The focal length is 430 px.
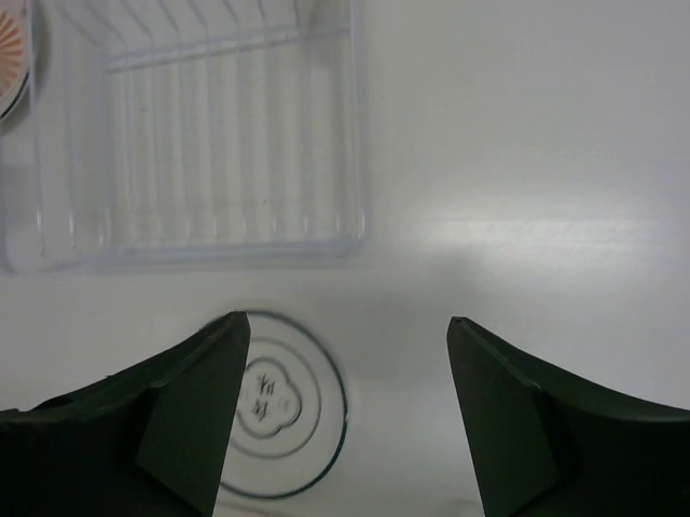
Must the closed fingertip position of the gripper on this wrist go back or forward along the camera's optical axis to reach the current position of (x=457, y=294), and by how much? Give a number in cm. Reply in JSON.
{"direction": "forward", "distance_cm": 21.3}

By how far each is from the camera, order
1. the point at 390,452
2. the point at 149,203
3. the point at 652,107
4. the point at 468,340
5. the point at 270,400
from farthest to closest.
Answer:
the point at 149,203 → the point at 270,400 → the point at 390,452 → the point at 652,107 → the point at 468,340

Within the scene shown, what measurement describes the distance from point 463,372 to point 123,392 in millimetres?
93

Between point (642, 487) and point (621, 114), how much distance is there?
35.3cm

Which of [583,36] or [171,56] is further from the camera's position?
[171,56]

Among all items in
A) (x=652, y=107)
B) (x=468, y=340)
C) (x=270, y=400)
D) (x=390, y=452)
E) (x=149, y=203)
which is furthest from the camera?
(x=149, y=203)

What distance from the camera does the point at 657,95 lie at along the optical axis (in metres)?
0.321

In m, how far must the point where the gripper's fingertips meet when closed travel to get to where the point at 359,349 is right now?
0.243

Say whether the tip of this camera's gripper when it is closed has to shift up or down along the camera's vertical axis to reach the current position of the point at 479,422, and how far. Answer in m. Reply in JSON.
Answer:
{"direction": "down", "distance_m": 0.022}

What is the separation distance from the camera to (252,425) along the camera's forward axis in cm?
41.4

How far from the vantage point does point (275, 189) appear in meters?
0.400

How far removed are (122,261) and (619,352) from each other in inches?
18.70

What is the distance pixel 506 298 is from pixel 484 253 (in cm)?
4.2

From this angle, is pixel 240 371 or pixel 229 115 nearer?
pixel 240 371

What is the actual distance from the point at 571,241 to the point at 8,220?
0.592 m

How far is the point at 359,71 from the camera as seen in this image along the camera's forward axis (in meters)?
0.376

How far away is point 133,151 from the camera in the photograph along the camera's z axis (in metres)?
0.438

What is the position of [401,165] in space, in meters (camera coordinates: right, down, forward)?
(0.042, -0.086, 0.370)

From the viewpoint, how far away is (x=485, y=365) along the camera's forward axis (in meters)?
0.108

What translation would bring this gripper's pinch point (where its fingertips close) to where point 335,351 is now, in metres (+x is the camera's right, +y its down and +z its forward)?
(-0.013, 0.059, 0.242)

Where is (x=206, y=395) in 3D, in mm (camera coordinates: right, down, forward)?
(-37, 34, 107)

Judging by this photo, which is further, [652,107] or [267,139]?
[267,139]

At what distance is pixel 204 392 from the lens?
0.105 metres

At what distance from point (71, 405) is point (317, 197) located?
0.330 m

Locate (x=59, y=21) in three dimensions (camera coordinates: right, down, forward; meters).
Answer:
(-0.317, -0.263, 0.454)

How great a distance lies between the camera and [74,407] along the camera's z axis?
69 millimetres

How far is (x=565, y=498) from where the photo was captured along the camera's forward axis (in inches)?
2.76
